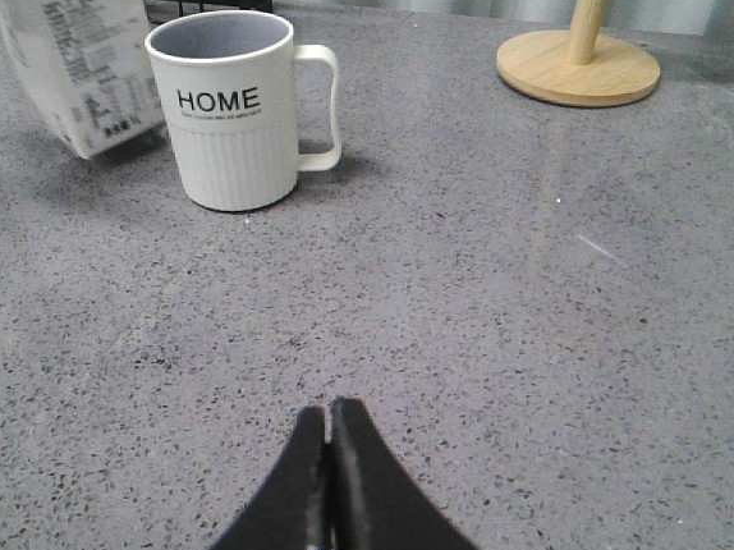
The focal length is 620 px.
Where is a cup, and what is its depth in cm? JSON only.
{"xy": [220, 63], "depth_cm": 31.4}
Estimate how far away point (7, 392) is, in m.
0.280
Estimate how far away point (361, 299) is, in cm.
31.7
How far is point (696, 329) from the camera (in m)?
0.292
